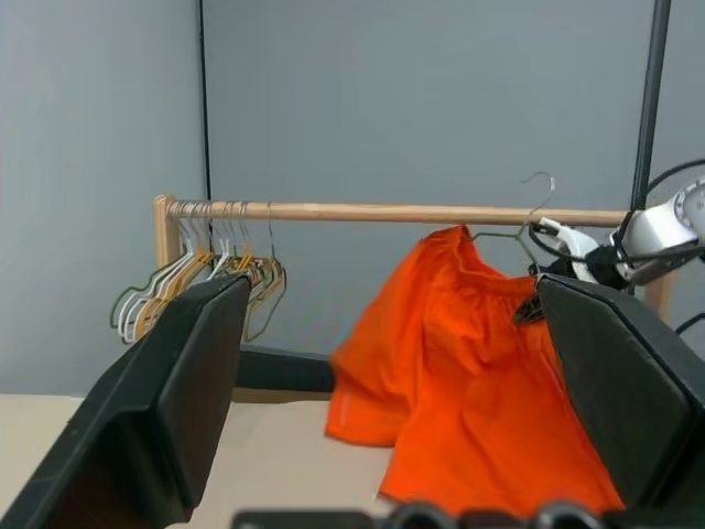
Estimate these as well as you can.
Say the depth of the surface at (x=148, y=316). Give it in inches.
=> About 24.0in.
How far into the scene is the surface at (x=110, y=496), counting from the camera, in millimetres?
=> Estimated at 61mm.
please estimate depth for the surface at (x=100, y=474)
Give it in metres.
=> 0.059m from the camera.
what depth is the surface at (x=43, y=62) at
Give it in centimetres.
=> Roughly 83.8cm.
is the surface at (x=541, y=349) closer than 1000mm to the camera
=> yep
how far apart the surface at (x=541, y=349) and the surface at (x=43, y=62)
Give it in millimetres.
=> It comes to 1019mm.
